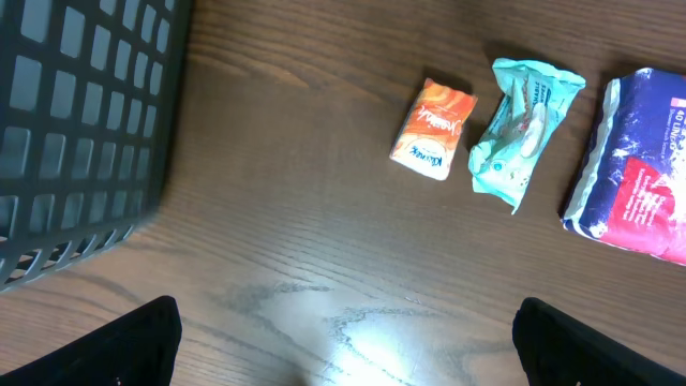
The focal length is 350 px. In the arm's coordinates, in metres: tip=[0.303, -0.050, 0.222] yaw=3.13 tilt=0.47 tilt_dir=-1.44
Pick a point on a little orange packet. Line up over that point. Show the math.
Little orange packet: pixel (427, 139)
Where the gripper would land: (362, 231)
Offset right in the image ≈ 0.053 m
Offset up in the image ≈ 0.079 m
Image right, in the arm's axes = (cos(yaw), sin(yaw)) = (cos(3.13), sin(3.13)) = (-1.000, 0.012)
Image up, in the arm's axes = (-sin(yaw), cos(yaw)) = (-0.012, -1.000)
Move = offset right * image right + offset up * image up = 0.053 * (-1.000, 0.012) + 0.079 * (-0.012, -1.000) = (-0.054, -0.078) m
New position = tip + move = (0.303, -0.050) + (-0.054, -0.078) = (0.249, -0.128) m
Length of the move = sqrt((-0.054)^2 + (-0.078)^2) = 0.095 m
Already lined up (within 0.02 m)? 0.095 >= 0.02, so no
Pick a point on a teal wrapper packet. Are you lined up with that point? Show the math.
Teal wrapper packet: pixel (539, 87)
Where the gripper would land: (362, 231)
Offset right in the image ≈ 0.140 m
Offset up in the image ≈ 0.119 m
Image right, in the arm's axes = (cos(yaw), sin(yaw)) = (cos(3.13), sin(3.13)) = (-1.000, 0.012)
Image up, in the arm's axes = (-sin(yaw), cos(yaw)) = (-0.012, -1.000)
Move = offset right * image right + offset up * image up = 0.140 * (-1.000, 0.012) + 0.119 * (-0.012, -1.000) = (-0.141, -0.117) m
New position = tip + move = (0.303, -0.050) + (-0.141, -0.117) = (0.162, -0.167) m
Length of the move = sqrt((-0.141)^2 + (-0.117)^2) = 0.183 m
Lined up (within 0.02 m)? 0.183 >= 0.02, so no
